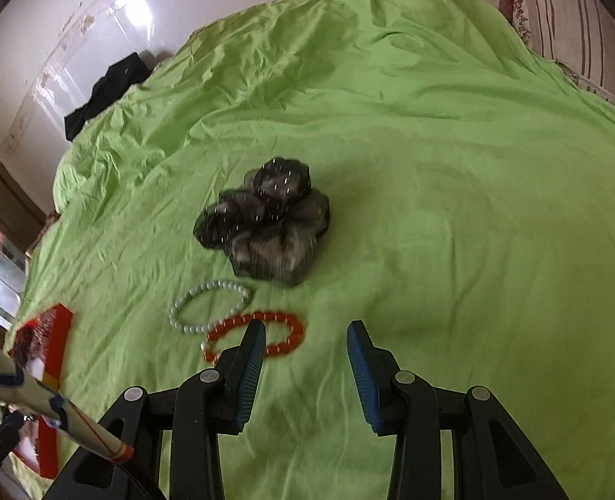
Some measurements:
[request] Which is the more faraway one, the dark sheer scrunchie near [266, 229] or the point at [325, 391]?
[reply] the dark sheer scrunchie near [266, 229]
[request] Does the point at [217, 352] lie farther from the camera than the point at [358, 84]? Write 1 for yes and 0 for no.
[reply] 0
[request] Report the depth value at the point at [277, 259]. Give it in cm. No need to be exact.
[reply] approx. 16cm
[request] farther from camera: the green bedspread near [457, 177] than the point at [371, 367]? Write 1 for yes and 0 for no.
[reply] 1
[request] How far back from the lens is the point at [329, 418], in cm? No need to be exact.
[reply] approx. 11cm
